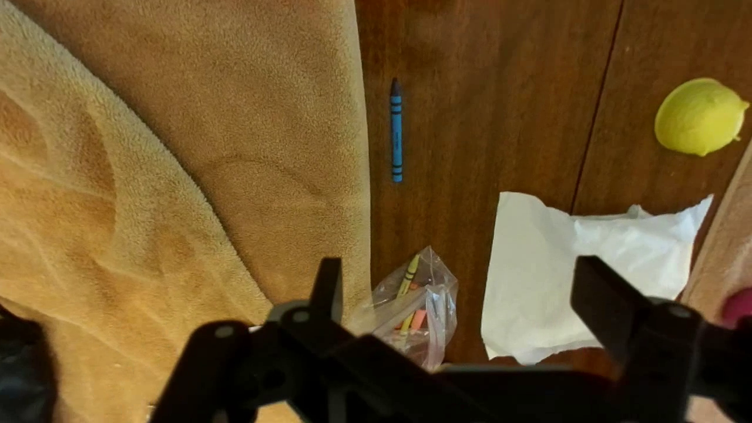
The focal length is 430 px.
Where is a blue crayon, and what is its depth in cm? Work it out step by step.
Pixel: (396, 136)
Opposite edges: (395, 79), (397, 182)
Span in the image = sqrt((397 - 395)^2 + (182 - 79)^2) = 103 px
True span ≈ 8.5 cm
Depth = focal length * true span / span in the image = 430 * 8.5 / 103 = 35.5 cm
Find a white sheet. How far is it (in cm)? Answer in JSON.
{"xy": [534, 282], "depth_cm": 43.1}
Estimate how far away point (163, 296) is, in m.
0.394
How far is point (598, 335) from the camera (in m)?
0.142
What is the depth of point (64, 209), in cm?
34.8
